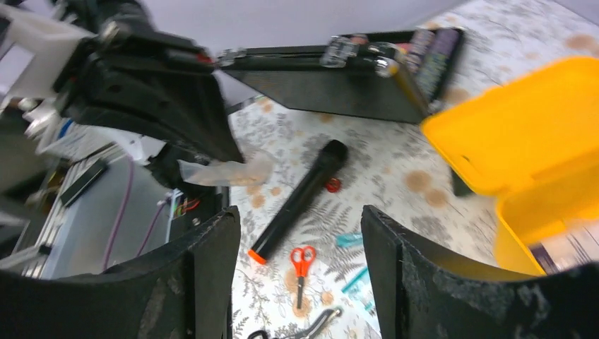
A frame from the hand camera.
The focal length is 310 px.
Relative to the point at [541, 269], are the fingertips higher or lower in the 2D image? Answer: Higher.
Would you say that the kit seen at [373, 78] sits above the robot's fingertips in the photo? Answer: Yes.
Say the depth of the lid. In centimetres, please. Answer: 36 cm.
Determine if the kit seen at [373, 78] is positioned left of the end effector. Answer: No.
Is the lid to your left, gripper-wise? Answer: No.
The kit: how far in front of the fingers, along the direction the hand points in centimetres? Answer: 22 cm.
